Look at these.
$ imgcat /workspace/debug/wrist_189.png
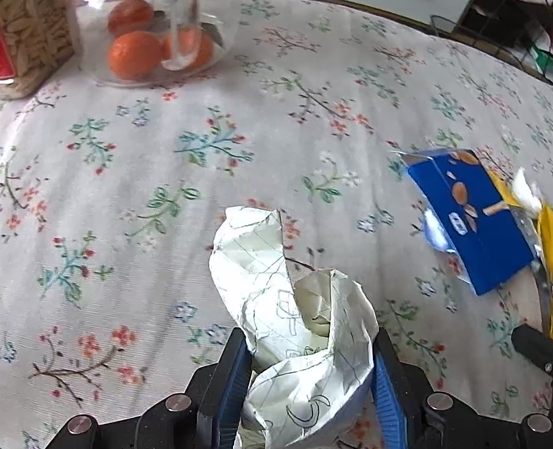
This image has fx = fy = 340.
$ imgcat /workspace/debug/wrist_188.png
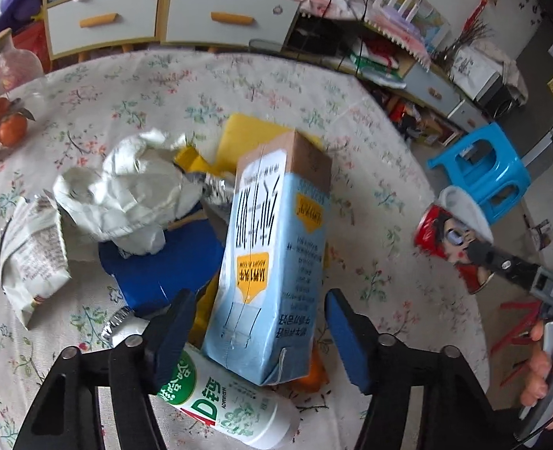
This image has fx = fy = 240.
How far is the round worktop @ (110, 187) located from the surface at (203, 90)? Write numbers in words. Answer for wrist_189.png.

ninety-four millimetres

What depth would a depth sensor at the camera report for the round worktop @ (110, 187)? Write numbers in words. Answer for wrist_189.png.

one hundred seventy-one millimetres

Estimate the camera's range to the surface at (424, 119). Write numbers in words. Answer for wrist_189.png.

two hundred forty-two millimetres

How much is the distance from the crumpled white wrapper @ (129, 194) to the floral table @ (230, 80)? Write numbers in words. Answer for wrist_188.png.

two hundred twenty-eight millimetres

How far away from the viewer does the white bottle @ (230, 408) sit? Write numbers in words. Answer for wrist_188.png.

eighty-six millimetres

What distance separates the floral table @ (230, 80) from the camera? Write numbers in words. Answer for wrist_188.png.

two hundred fifty millimetres

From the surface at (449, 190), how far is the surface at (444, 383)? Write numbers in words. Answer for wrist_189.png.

one hundred ten millimetres

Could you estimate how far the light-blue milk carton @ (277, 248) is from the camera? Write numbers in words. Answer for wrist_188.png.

ninety-seven millimetres

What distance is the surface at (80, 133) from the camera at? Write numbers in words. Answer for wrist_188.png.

one hundred fifty-three millimetres

